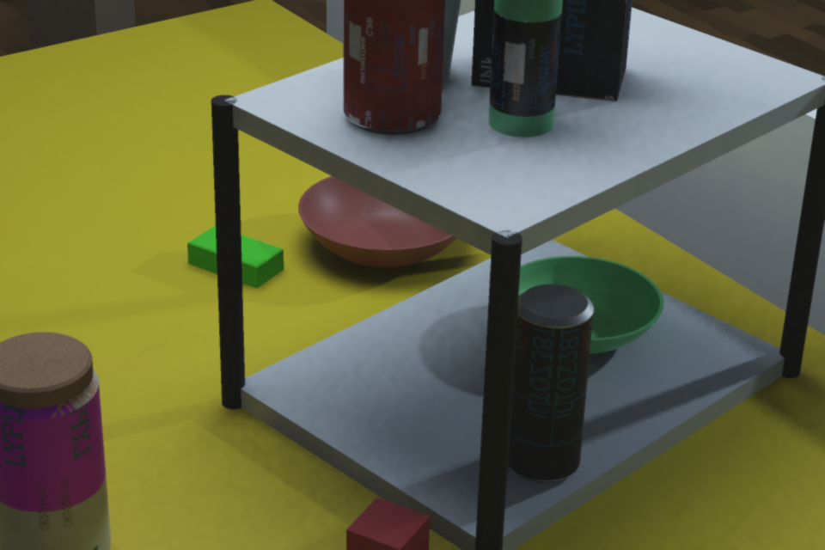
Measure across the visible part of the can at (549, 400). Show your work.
Actual span ≈ 14.0 cm
Edges: (544, 482), (557, 284)
Span in pixels = √((557 - 544)² + (482 - 284)²) = 198 px
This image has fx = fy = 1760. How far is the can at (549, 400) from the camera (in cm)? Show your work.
Depth = focal length · actual span / span in pixels = 1760 · 14.0 / 198 = 124.4 cm
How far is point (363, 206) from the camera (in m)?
1.583
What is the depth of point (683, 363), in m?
1.365
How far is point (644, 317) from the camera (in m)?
1.390
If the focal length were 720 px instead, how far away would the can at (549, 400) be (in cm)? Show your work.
Depth = focal length · actual span / span in pixels = 720 · 14.0 / 198 = 50.9 cm
